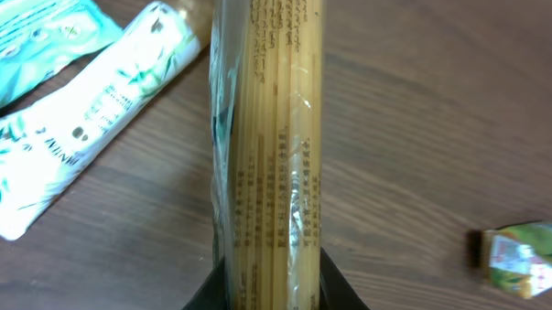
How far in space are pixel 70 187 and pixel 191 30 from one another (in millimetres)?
145

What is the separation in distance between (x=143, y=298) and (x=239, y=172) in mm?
205

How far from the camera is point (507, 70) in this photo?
0.366 m

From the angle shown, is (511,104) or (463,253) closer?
(463,253)

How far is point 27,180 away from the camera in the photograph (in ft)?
0.585

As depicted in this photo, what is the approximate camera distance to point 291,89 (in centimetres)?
6.8

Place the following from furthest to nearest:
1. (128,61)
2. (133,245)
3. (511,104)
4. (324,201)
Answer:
(511,104) → (324,201) → (133,245) → (128,61)

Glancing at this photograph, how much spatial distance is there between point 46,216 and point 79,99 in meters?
0.089

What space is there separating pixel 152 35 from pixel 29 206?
0.138 m

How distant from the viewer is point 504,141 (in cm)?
34.9

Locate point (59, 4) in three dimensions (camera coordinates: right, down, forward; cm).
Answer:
(-14.4, -10.1, 19.6)

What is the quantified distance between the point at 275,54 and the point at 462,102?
34.5 centimetres

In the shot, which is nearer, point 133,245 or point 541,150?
point 133,245

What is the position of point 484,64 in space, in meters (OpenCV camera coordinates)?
(0.252, -0.110, 0.356)

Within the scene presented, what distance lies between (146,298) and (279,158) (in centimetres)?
21.2

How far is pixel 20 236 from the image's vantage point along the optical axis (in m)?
0.203

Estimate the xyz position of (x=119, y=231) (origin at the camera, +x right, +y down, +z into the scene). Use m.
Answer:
(-0.117, 0.058, 0.221)

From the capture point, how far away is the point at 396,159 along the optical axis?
0.988ft

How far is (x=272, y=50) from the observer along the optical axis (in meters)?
0.069

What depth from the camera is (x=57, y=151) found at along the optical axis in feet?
0.598

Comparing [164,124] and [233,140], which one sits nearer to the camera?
[233,140]

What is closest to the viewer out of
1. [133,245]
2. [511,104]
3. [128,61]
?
[128,61]

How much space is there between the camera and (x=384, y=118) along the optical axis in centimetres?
30.3
